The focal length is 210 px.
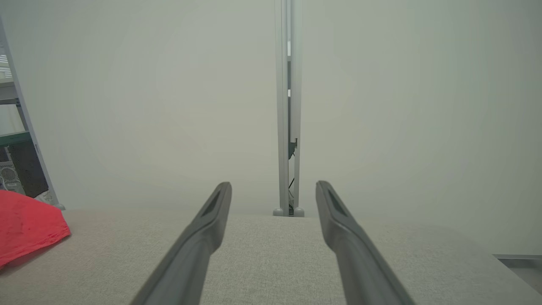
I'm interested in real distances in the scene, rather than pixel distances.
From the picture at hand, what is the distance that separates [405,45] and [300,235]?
587 millimetres

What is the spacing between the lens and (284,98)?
653 mm

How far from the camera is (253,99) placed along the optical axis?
25.93 inches

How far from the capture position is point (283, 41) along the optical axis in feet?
1.978

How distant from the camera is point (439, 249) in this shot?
35.4cm

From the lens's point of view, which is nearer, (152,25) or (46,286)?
(46,286)

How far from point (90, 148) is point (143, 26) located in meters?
0.479

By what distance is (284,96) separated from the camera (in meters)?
0.652

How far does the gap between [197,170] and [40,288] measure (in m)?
0.505

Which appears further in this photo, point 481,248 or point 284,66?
point 284,66

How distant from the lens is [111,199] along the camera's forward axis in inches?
32.31

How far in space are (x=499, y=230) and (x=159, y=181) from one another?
1.208 meters

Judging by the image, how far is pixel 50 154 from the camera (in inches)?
31.17

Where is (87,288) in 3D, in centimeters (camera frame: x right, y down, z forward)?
(-25.0, 16.4, 27.3)

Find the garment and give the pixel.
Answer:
(25,231)

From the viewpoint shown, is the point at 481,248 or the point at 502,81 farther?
the point at 502,81

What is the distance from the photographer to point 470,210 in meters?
0.673

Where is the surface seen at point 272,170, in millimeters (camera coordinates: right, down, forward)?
(4, 7, 723)
